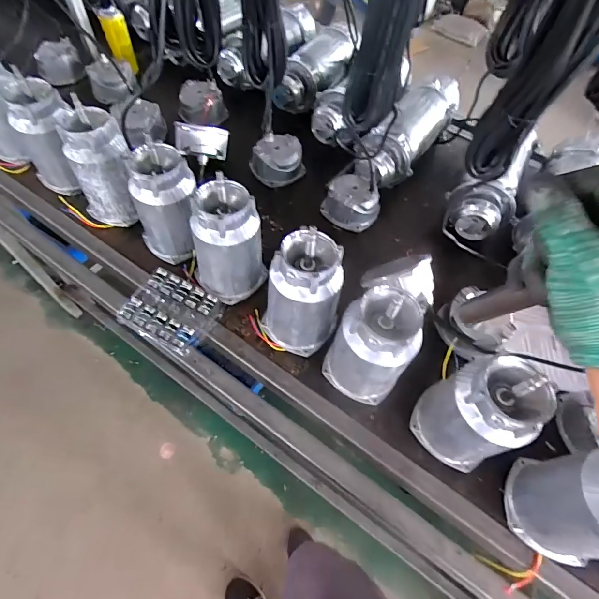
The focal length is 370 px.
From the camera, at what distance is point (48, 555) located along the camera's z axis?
114.9 centimetres

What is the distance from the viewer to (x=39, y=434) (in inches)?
49.14

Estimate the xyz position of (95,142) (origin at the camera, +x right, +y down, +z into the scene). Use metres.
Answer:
(-0.387, -0.297, 0.693)

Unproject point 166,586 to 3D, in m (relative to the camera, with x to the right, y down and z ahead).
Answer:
(-0.423, 0.914, 1.168)

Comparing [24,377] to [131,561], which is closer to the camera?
[131,561]

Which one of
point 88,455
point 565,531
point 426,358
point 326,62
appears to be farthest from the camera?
point 88,455

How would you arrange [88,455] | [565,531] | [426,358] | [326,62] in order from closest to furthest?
[565,531]
[426,358]
[326,62]
[88,455]

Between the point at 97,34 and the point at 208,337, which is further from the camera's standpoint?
the point at 97,34

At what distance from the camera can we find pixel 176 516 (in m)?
1.25

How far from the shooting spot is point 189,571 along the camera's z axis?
1.20 m

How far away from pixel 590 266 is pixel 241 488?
52.52 inches

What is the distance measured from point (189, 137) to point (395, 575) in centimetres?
143.8

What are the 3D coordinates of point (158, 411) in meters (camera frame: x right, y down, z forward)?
(-0.539, 0.430, 1.406)

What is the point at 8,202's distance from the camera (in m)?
0.97

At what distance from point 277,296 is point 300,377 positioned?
17.6 centimetres

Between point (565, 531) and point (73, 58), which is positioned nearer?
point (565, 531)

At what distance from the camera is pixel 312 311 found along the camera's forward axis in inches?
23.73

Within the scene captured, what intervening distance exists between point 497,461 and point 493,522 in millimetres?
93

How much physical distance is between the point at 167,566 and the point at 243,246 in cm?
116.0

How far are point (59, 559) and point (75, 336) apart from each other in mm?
763

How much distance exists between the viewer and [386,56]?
0.47 m

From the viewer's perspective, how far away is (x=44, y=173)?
84.5cm

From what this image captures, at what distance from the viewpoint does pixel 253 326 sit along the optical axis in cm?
72.6
